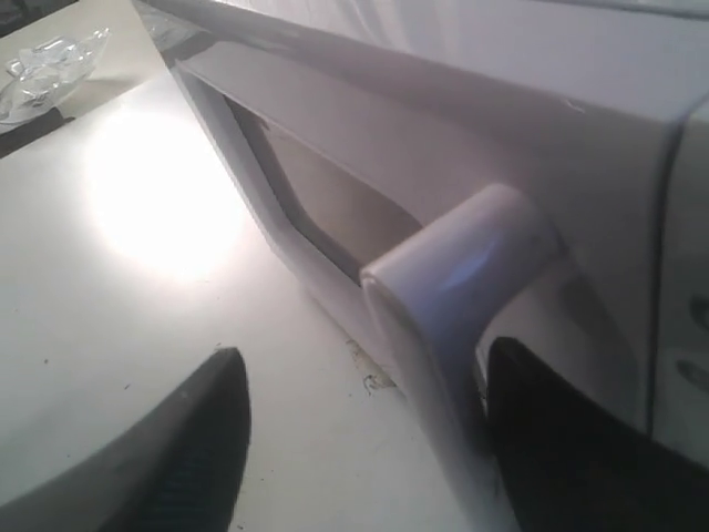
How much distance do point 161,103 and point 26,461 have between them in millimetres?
574

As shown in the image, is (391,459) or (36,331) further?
(36,331)

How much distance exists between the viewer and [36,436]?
0.40 metres

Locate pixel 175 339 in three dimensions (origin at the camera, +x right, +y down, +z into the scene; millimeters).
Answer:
(-139, 76, 429)

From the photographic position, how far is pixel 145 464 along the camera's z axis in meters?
0.07

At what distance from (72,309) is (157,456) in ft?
1.59

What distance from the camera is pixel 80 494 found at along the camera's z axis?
0.07m

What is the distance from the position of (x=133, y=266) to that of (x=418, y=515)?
0.36 meters

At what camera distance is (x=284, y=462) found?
32.2 centimetres

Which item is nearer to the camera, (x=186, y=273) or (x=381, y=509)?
(x=381, y=509)

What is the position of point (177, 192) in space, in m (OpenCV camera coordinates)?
(-0.194, -0.055, 0.605)

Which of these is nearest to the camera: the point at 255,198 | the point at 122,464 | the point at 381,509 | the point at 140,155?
the point at 122,464

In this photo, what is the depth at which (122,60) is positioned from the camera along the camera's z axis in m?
1.06

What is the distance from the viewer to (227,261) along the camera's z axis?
0.48 meters

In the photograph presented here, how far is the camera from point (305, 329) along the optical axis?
1.292 ft

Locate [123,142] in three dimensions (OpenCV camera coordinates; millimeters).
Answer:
(-318, -139, 762)

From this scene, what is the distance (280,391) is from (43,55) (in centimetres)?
103.6

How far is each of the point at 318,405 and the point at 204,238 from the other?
0.24 metres

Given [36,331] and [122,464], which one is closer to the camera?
[122,464]

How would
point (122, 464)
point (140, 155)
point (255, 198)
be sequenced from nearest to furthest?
point (122, 464) → point (255, 198) → point (140, 155)

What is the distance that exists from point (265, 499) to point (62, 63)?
109.0 centimetres

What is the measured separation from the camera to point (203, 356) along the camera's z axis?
1.333 feet

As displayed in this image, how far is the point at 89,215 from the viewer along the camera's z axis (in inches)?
24.84
